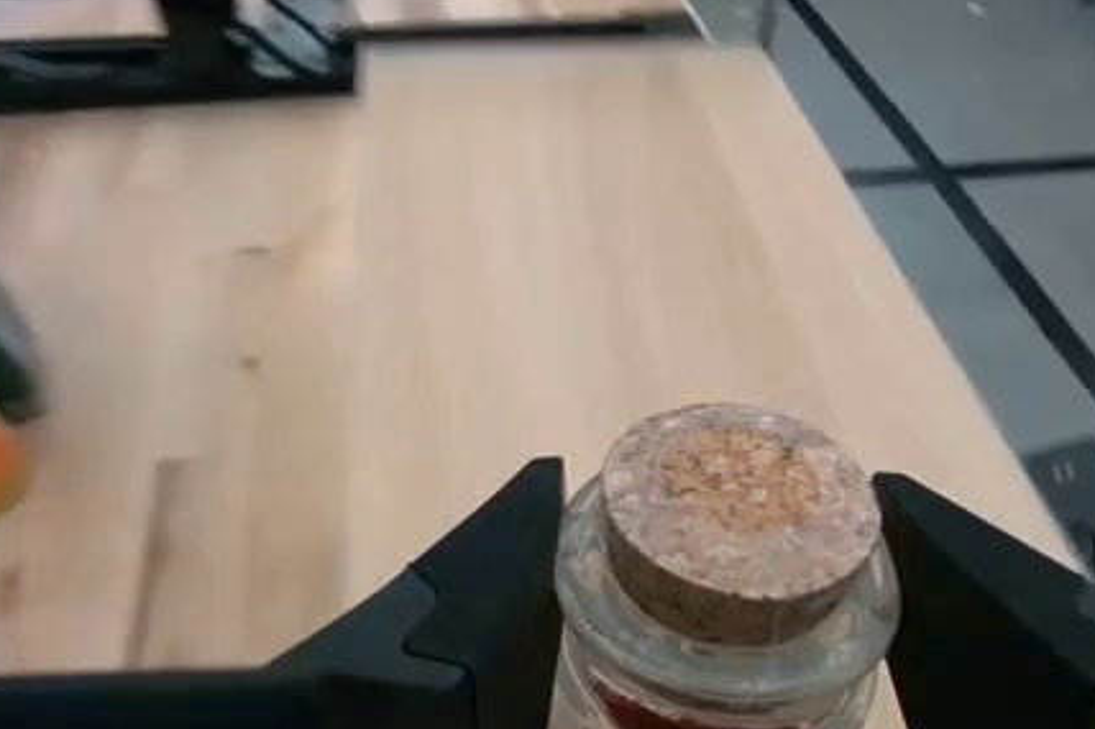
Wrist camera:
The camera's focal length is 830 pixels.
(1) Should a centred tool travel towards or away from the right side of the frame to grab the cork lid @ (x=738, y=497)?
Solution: Towards
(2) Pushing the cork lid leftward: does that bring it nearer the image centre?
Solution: Yes
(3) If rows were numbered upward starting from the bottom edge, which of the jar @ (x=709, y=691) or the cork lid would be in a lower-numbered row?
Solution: The jar
